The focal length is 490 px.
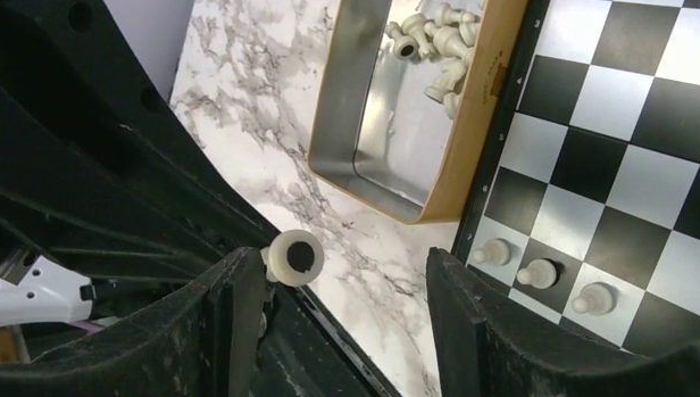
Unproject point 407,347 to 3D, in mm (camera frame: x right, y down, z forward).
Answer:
(42, 108, 360)

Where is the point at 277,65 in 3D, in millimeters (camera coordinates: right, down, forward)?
(-69, -127, 471)

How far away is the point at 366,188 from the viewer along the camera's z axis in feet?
1.169

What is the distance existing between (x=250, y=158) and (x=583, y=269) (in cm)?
34.7

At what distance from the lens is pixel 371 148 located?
1.244 ft

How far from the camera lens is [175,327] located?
85mm

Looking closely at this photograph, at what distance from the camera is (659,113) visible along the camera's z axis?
224 millimetres

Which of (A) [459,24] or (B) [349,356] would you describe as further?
(B) [349,356]

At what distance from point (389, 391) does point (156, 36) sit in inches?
20.87

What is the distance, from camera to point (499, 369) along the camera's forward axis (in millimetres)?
67

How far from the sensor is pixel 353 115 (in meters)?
0.378

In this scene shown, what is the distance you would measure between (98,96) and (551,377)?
0.462 ft

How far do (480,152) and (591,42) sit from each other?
8.5cm

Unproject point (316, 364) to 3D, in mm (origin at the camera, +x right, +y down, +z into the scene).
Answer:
(-29, 146, 436)

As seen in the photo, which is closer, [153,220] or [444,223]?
[153,220]

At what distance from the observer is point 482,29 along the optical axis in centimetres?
25.5

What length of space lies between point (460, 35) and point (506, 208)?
111 millimetres

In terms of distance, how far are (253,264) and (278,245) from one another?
3.5 centimetres

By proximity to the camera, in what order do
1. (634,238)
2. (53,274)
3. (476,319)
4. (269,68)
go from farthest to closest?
1. (269,68)
2. (53,274)
3. (634,238)
4. (476,319)

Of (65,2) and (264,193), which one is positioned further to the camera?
(264,193)

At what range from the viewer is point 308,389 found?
44.3 centimetres

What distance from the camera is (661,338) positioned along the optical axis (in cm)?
22.5

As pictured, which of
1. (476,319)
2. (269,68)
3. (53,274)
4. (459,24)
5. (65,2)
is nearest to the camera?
(476,319)
